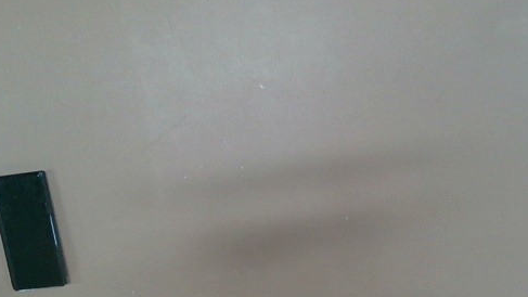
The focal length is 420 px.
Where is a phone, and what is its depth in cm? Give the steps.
Position in the image: (22, 202)
Opposite edges: (16, 175), (41, 287)
Size in the image = sqrt((41 - 16)^2 + (287 - 175)^2) = 115 px
Actual size: about 15.6 cm
Depth = focal length * actual size / size in the image = 420 * 15.6 / 115 = 57.0 cm
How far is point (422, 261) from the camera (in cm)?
56.6
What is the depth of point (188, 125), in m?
0.533
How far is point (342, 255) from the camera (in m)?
0.565
